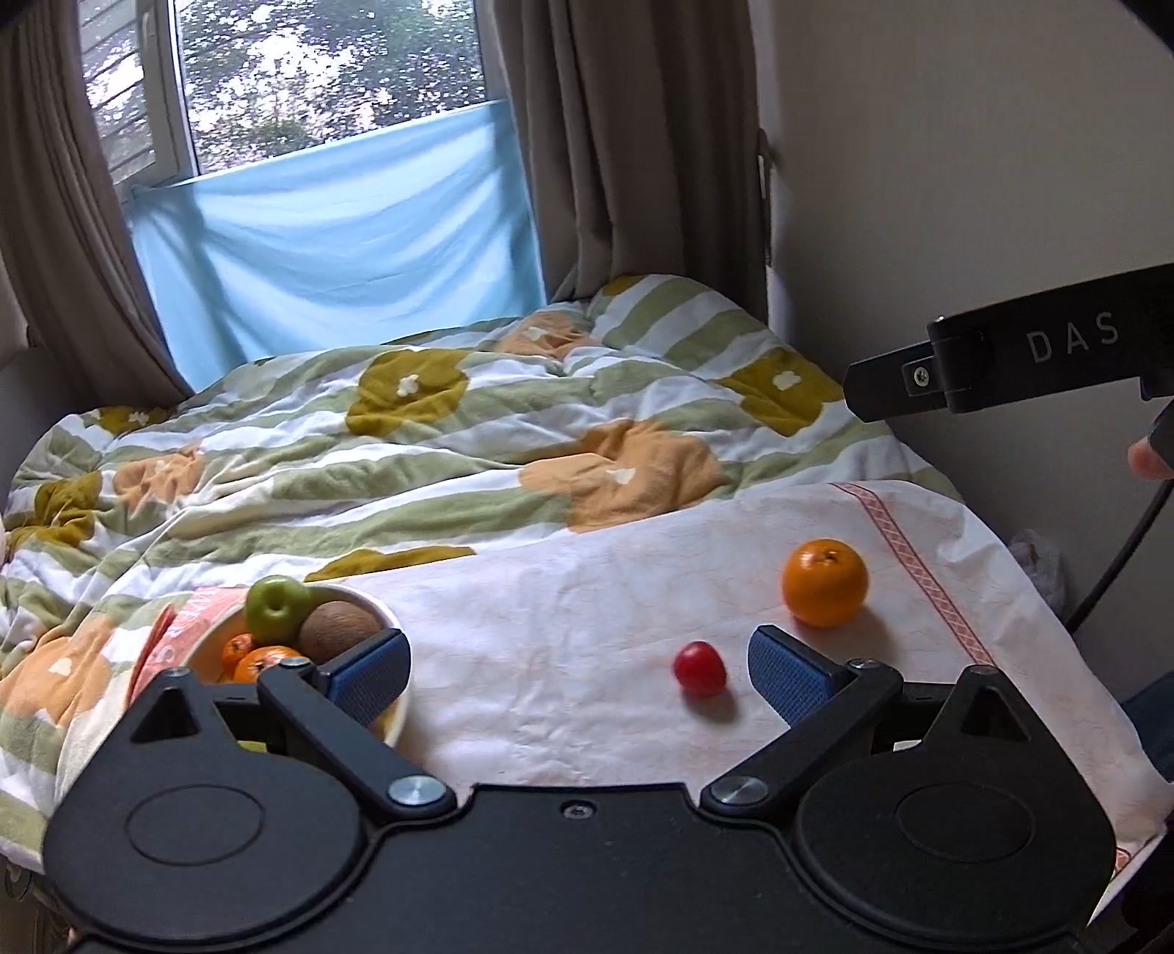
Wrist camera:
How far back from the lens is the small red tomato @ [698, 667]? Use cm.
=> 30.8 cm from the camera.
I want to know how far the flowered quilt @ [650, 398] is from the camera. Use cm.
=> About 88.5 cm from the camera.
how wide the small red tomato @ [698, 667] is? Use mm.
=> About 28 mm across.
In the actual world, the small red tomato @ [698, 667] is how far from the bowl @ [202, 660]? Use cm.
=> ~35.3 cm
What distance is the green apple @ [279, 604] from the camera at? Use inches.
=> 13.0 in, roughly.
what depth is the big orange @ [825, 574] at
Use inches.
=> The camera is 12.6 in from the big orange @ [825, 574].
